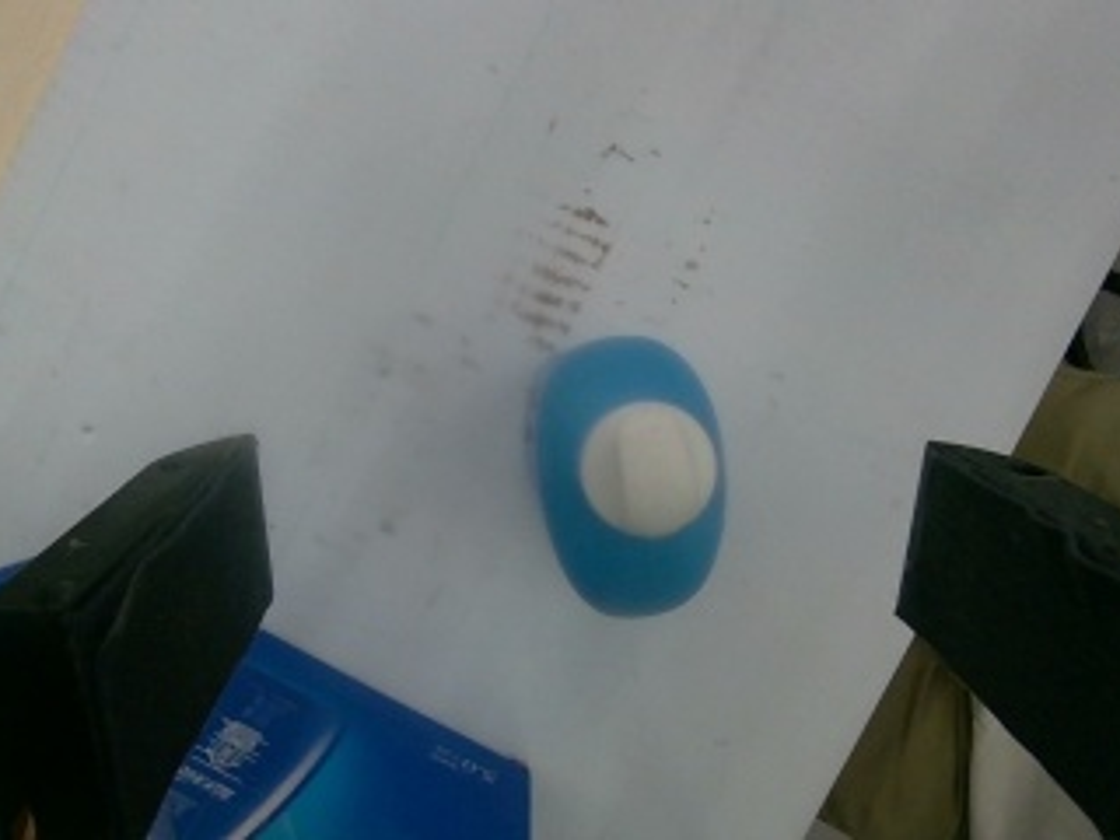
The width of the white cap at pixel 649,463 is 3 cm.
